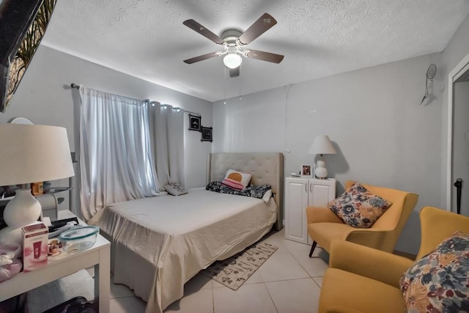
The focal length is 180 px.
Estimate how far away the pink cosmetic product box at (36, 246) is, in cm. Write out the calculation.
Edges: (34, 222), (36, 268)
Actual size ≈ 21.7 cm
Size in pixels = √((36 - 34)² + (268 - 222)²) = 46 px
Distance from the camera = focal length · actual size / size in pixels = 180 · 21.7 / 46 = 84.9 cm
